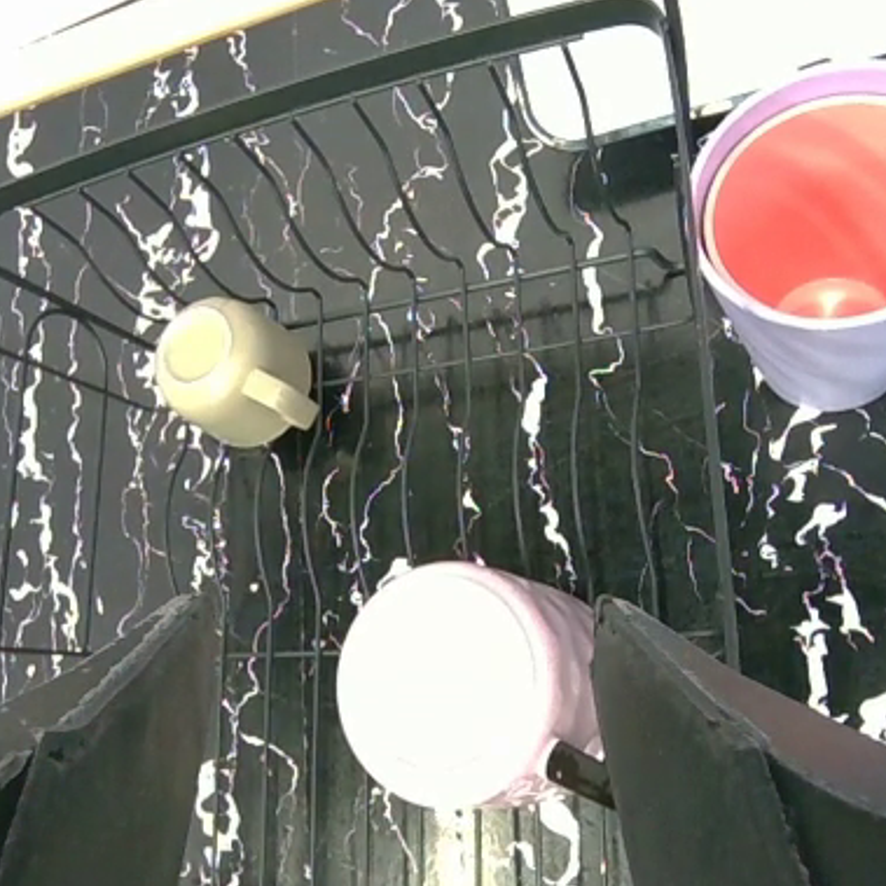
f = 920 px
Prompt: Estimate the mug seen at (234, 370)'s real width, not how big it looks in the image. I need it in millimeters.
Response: The width across the mug seen at (234, 370) works out to 81 millimeters.

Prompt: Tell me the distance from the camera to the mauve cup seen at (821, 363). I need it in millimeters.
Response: From the lens, the mauve cup seen at (821, 363) is about 307 millimeters away.

